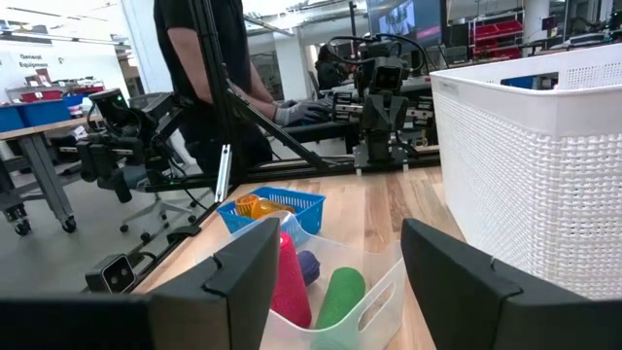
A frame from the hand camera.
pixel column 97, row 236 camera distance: 2.7 metres
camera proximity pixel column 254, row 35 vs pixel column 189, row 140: Pixel column 189, row 140
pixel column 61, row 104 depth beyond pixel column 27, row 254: 0.6 metres
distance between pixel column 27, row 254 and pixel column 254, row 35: 4.3 metres
